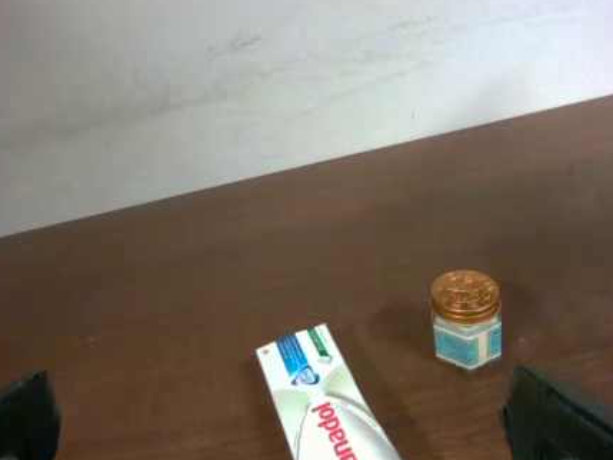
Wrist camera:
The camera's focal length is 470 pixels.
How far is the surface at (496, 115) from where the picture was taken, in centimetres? 61.3
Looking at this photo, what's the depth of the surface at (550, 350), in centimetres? 29.7
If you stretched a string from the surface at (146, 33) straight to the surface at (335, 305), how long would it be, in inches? 15.8
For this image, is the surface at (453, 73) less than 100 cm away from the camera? yes
